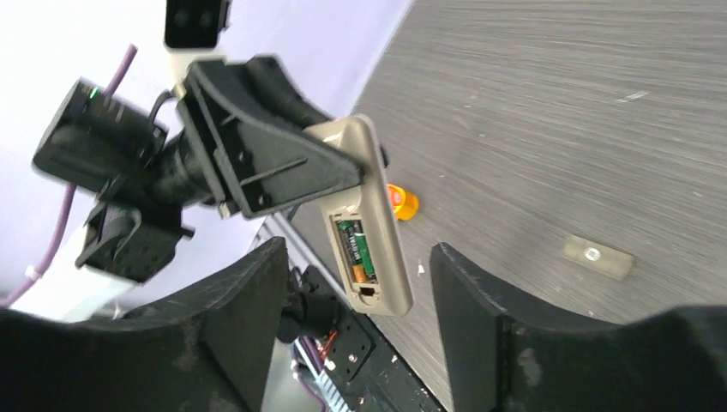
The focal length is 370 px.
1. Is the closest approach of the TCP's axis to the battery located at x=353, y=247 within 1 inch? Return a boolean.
false
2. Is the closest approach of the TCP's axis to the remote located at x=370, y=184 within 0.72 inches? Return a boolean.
false
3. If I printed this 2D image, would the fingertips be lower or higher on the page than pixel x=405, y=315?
The fingertips are higher in the 2D image.
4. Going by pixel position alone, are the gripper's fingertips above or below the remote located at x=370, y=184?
In the picture, the gripper's fingertips are below the remote located at x=370, y=184.
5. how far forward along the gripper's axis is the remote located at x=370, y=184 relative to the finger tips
The remote located at x=370, y=184 is 2.5 inches ahead.
